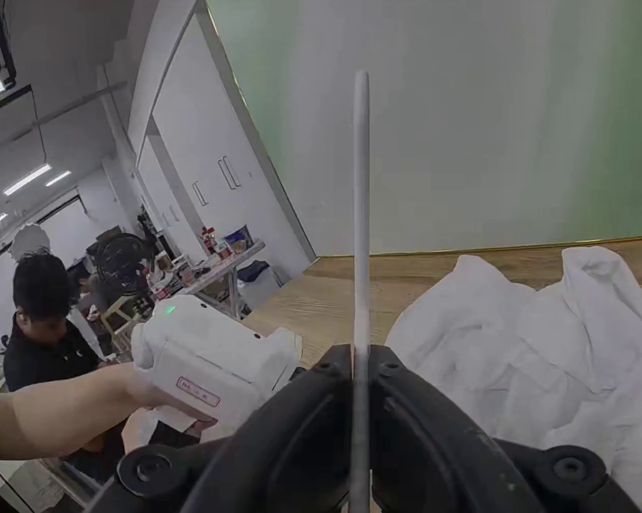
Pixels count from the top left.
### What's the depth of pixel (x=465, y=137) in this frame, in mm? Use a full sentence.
As far as I can tell, pixel (x=465, y=137) is 382 mm from the camera.

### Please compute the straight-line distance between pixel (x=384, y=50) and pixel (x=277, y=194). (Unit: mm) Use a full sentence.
The distance separating pixel (x=384, y=50) and pixel (x=277, y=194) is roughly 1591 mm.

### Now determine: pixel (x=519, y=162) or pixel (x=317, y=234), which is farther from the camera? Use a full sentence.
Given pixel (x=519, y=162) and pixel (x=317, y=234), the farther one from the lens is pixel (x=317, y=234).

